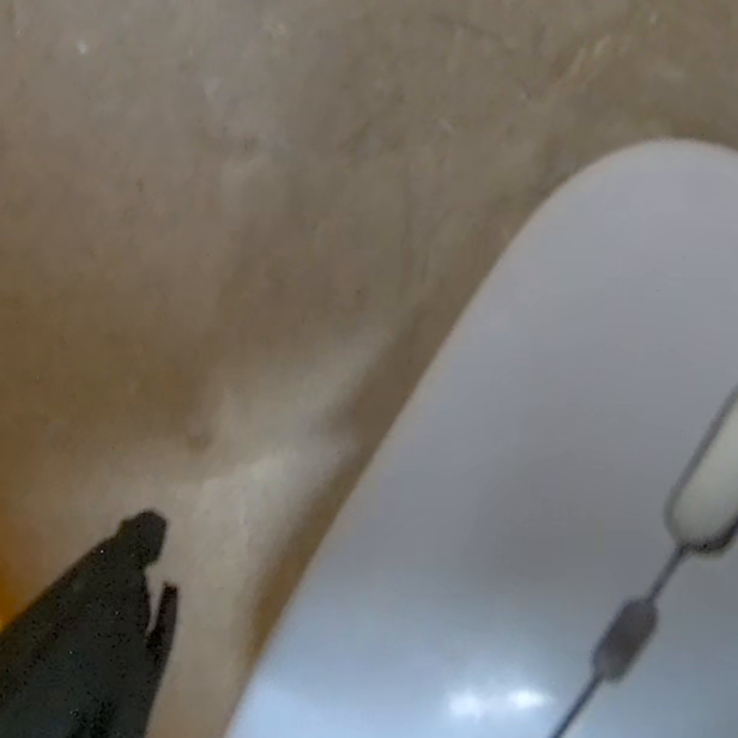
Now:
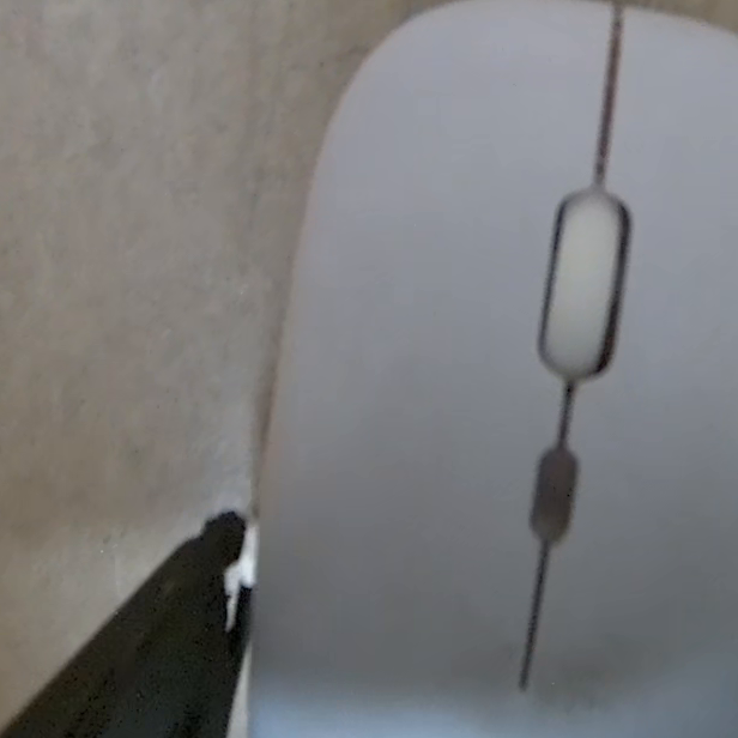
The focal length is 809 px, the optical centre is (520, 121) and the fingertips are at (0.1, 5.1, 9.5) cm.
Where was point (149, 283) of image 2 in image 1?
[319, 413]
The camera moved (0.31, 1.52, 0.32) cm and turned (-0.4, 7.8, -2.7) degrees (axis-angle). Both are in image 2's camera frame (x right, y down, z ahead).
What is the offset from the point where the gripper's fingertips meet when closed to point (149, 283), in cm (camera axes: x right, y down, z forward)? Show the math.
Match in image 1: (319, 413)
Lens distortion: small, but non-square pixels can throw off triangulation
Depth ~ 9.9 cm
Right of the camera ~ -4.6 cm
Down from the camera ~ 1.8 cm
From the fingertips = (right, down, depth) - fingertips = (-4.6, 1.8, 9.9) - (0.1, 5.1, 9.5) = (-4.7, -3.3, 0.4) cm
Between the fingers? no
